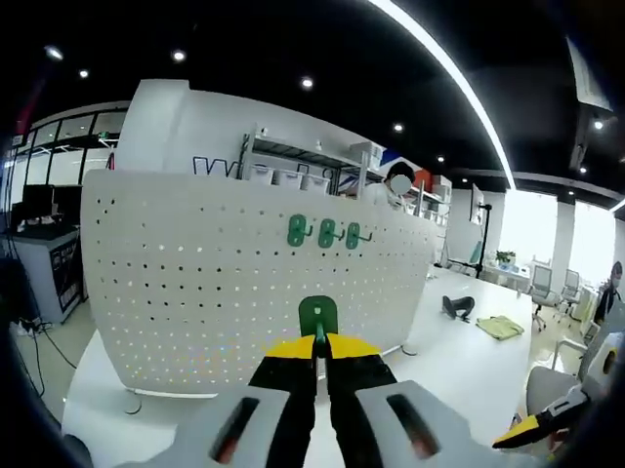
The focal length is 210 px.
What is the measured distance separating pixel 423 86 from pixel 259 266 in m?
3.01

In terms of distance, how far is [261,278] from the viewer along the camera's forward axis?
274 mm

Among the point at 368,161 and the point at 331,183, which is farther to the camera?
the point at 331,183

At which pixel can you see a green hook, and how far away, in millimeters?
[317,318], 127 millimeters

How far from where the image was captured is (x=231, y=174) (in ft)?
7.76

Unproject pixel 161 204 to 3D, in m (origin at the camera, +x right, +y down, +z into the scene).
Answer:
(-0.186, -0.041, 0.193)

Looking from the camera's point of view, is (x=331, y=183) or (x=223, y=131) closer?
(x=223, y=131)

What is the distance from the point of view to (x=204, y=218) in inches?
8.82

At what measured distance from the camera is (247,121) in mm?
2303

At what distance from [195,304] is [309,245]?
18.4cm

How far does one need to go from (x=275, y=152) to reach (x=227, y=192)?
2.46 meters

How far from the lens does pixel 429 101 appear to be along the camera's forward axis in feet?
7.20

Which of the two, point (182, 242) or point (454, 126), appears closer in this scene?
point (182, 242)

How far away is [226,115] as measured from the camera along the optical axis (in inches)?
84.27

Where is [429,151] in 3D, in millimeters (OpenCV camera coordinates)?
(2507, -1953, 3841)

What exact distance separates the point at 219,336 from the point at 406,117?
3715 millimetres

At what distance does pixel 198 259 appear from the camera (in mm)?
228

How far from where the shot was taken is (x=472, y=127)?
2392mm

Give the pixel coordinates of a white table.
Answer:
(102, 410)

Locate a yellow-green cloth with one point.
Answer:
(500, 328)
